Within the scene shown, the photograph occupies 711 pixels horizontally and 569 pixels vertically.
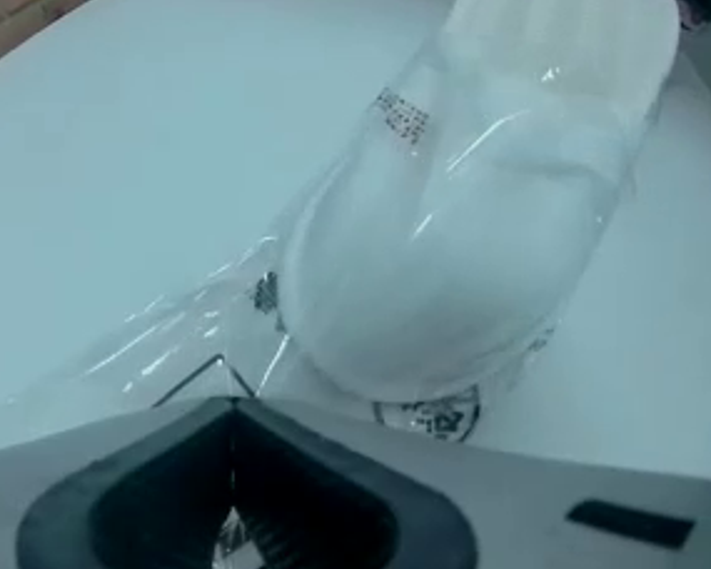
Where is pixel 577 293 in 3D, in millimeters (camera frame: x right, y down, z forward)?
(102, 6, 175)

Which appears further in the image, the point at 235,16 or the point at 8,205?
the point at 235,16

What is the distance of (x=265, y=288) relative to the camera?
0.16 metres

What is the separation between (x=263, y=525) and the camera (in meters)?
0.10

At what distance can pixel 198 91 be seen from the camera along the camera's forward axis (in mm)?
239

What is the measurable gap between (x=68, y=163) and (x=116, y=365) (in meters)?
0.16

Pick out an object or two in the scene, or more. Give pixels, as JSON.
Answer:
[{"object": "clear plastic bag", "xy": [138, 355]}]

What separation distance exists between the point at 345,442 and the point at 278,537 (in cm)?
3.7

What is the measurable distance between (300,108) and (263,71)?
64 mm

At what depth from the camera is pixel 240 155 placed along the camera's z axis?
20.2 centimetres

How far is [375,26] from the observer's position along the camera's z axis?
0.30m

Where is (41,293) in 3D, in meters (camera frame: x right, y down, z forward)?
(-0.154, 0.010, 0.146)

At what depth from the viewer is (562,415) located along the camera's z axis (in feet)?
0.47

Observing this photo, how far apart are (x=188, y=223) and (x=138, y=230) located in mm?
28

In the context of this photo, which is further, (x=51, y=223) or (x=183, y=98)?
(x=183, y=98)

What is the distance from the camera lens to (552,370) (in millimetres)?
151

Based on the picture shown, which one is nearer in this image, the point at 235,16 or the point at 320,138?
the point at 320,138

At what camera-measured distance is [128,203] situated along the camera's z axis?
0.590ft
